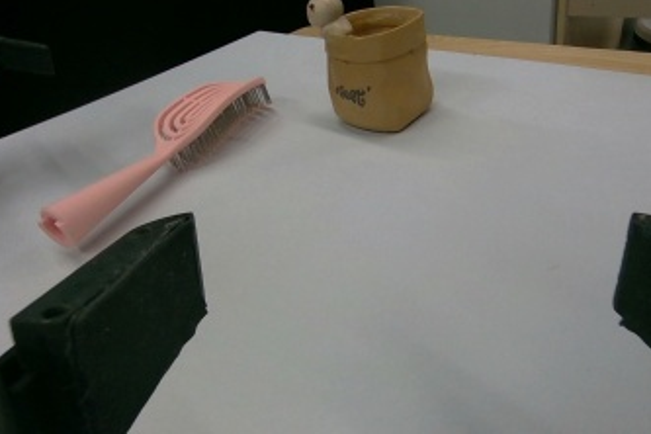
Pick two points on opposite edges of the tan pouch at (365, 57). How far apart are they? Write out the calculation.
True span ≈ 7.6 cm
Opposite edges: (326, 62), (427, 51)
Apparent span = √((427 - 326)² + (62 - 51)²) = 102 px
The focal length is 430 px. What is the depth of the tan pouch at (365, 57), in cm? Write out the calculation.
Distance = focal length · true span / apparent span = 430 · 7.6 / 102 = 32.0 cm
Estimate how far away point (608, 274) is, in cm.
18.9
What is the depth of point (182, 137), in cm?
33.5
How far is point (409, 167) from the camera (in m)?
0.29
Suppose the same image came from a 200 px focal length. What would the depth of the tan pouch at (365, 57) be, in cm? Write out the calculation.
Distance = focal length · true span / apparent span = 200 · 7.6 / 102 = 14.9 cm
